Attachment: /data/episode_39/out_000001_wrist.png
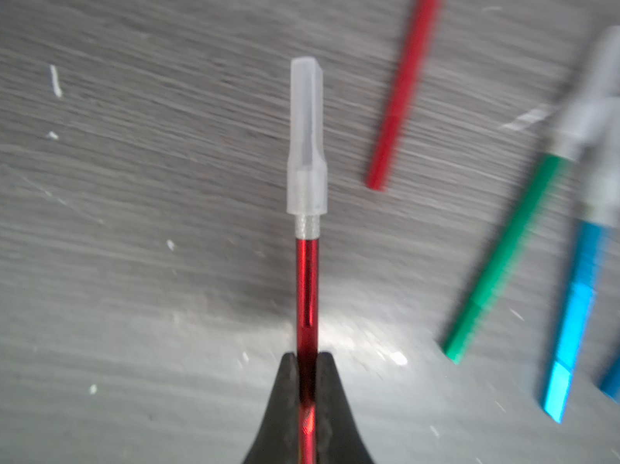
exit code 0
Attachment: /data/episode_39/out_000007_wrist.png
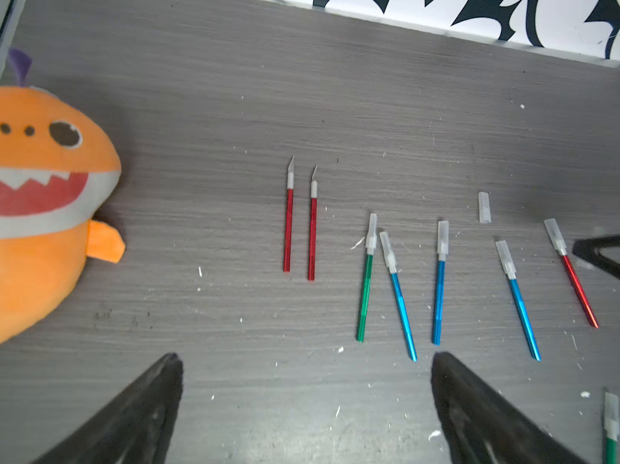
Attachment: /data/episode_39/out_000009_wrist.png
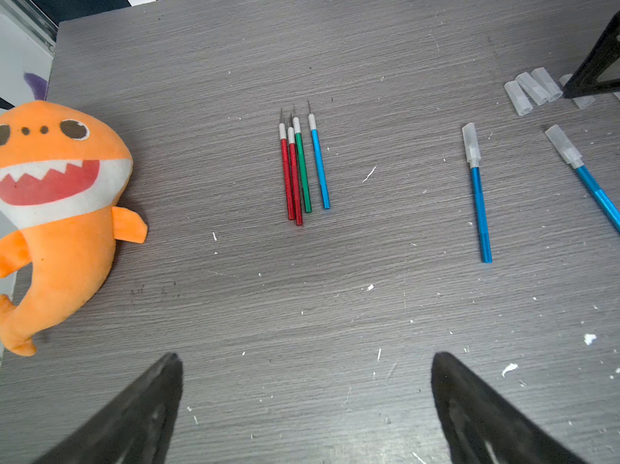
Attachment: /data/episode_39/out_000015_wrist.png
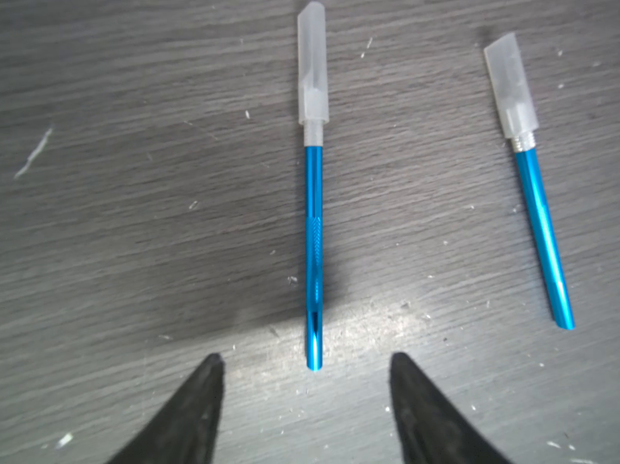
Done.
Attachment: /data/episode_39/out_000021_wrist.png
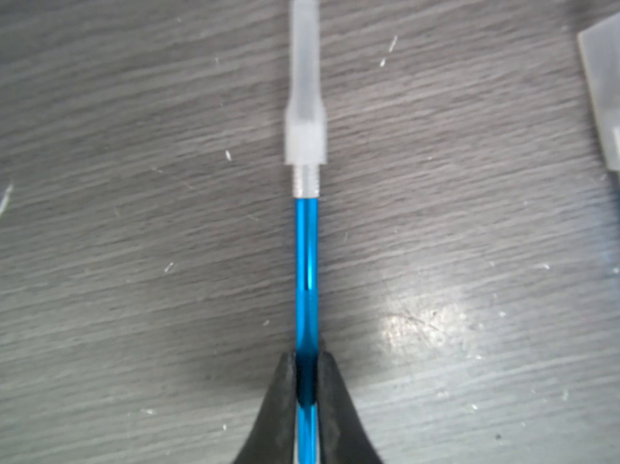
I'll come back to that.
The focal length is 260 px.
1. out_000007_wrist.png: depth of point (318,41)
38.4 cm.
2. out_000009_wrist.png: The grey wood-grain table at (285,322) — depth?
26.2 cm.
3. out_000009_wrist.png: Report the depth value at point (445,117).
30.6 cm.
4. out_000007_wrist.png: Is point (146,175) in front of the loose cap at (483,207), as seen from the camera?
Yes.
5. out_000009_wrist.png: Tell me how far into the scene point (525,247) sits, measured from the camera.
26.3 cm.
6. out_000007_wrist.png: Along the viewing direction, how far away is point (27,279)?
21.4 cm.
